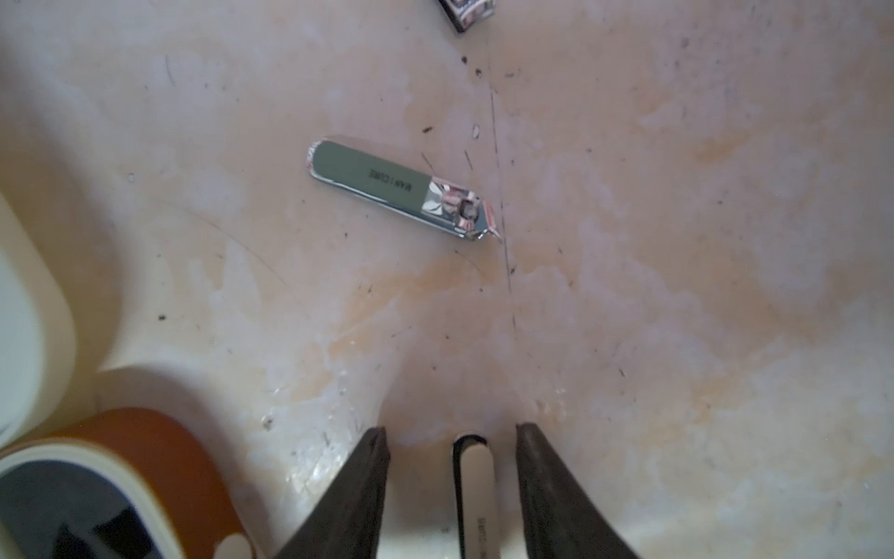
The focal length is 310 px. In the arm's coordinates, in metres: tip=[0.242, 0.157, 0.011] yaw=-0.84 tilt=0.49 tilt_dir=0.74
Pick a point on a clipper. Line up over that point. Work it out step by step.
Clipper: pixel (473, 483)
Spot straight below the gripper: (449, 444)
Error right in the picture ≈ 0.008 m
Error up in the picture ≈ -0.010 m
Picture right, in the arm's axes = (cos(yaw), sin(yaw)) = (cos(-0.84), sin(-0.84)) = (0.667, -0.745)
Picture up, in the arm's axes = (-sin(yaw), cos(yaw)) = (0.745, 0.667)
Move = error right · picture right + error up · picture up = 0.008 · (0.667, -0.745) + (-0.010) · (0.745, 0.667) = (-0.002, -0.013) m
Target = tip + move = (0.242, 0.157) + (-0.002, -0.013) = (0.240, 0.144) m
Distance to move = √((-0.002)² + (-0.013)²) = 0.013 m
Already lined up (within 0.02 m)? 0.013 < 0.02, so yes
